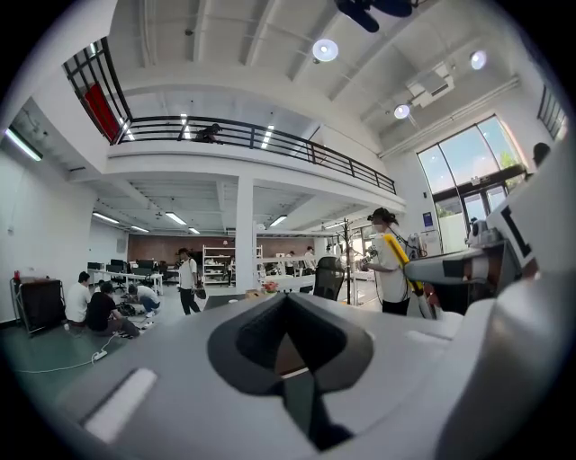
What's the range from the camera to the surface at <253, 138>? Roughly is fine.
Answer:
Maybe 2.1 m.
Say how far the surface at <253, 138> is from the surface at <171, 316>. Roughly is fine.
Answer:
About 4.0 m apart.
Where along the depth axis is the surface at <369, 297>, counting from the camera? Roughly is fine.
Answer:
About 3.0 m.
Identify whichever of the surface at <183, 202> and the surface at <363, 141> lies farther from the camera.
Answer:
That's the surface at <363, 141>.
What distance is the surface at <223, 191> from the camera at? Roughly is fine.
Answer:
I'd say 2.4 m.
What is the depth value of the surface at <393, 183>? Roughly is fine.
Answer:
Around 4.2 m.
